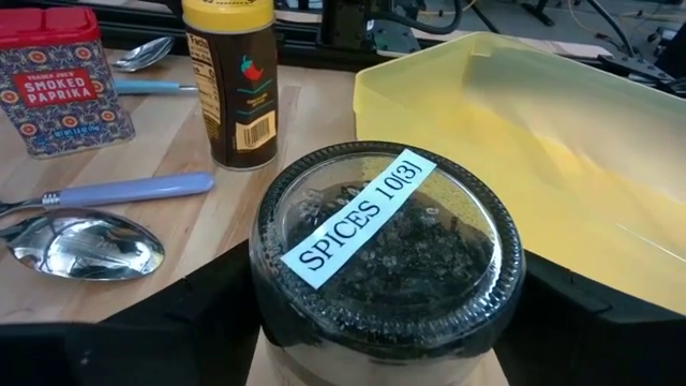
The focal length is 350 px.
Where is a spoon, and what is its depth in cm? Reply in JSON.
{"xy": [87, 246], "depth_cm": 17.3}
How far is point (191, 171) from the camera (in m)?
0.240
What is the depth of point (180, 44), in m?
0.361
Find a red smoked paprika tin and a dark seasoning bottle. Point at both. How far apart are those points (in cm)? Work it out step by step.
Red smoked paprika tin: at (65, 91), depth ≈ 21.9 cm
Dark seasoning bottle: at (229, 79), depth ≈ 20.3 cm
Difference across the image ≈ 10.9 cm
Depth difference = 21.9 - 20.3 = 1.6 cm
Distance = √(difference across the image² + depth difference²) = √(10.9² + 1.6²) = 11.0 cm
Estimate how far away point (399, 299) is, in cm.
6.2
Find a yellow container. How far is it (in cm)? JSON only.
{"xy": [557, 150], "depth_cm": 30.6}
